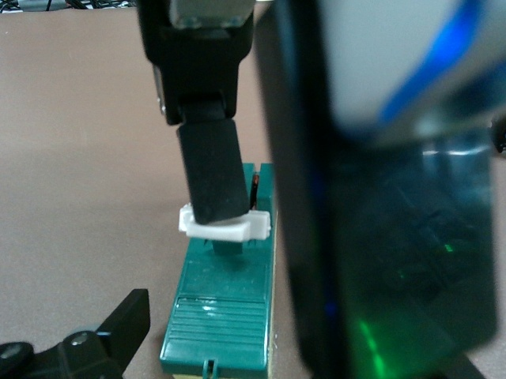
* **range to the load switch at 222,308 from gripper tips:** 0.039 m
